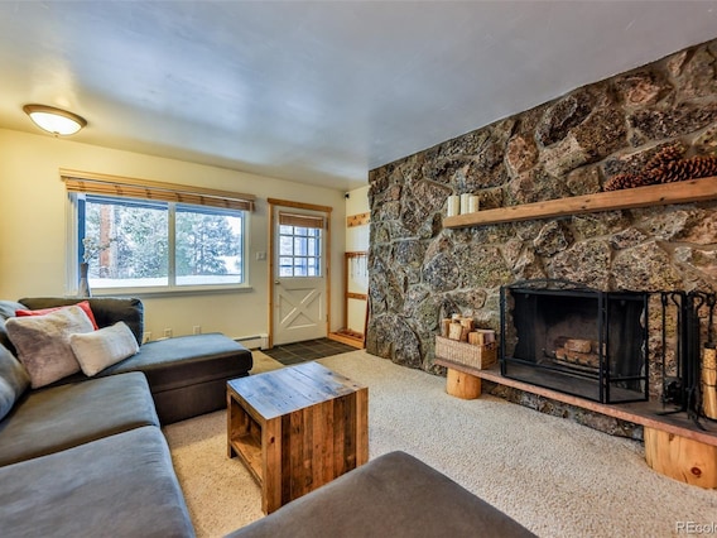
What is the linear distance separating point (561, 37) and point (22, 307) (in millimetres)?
3904

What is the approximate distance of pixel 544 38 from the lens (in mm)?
1715

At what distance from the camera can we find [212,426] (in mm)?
2199

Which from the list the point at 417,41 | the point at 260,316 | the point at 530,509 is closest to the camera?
the point at 530,509

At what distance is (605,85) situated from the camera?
6.93 feet

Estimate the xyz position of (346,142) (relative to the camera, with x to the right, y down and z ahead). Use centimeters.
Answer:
(-13, -128, 313)

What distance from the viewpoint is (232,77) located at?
2044mm

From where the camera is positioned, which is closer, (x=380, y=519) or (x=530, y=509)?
(x=380, y=519)

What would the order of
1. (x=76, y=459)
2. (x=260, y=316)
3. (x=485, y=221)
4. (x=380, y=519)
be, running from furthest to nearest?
(x=260, y=316) > (x=485, y=221) > (x=76, y=459) > (x=380, y=519)

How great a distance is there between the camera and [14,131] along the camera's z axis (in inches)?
111

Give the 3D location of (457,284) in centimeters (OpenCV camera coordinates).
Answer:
(95, 15, 301)

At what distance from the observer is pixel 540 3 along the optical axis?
1478 millimetres

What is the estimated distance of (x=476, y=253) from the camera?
285 centimetres

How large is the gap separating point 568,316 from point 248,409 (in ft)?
7.97

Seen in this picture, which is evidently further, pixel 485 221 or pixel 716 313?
pixel 485 221

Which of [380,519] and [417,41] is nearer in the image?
[380,519]

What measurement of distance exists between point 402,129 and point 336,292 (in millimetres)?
2861

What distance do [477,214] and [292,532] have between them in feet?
8.17

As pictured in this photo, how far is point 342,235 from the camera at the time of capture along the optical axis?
5.10 m

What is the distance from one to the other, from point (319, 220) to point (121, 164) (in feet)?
8.24

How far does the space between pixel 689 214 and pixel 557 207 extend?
2.13ft

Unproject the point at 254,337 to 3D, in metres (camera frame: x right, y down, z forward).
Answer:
(-1.42, 0.94, 4.21)

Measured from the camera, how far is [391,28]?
1.63 meters
